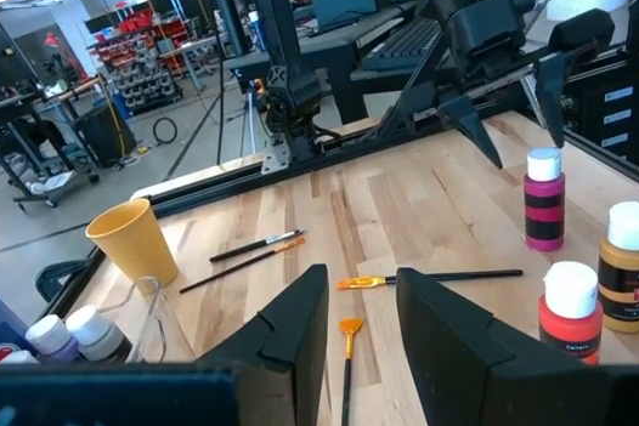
**Question:** From the camera's viewpoint, should the small pink paint bottle at (543,181) be moved right or left to close the sideways gap to the purple bottle at (49,336)?
**Answer:** left

**Question:** To help someone find the purple bottle at (49,336), should I tell them to look left of the small pink paint bottle at (543,181) in the image?
**Answer:** yes

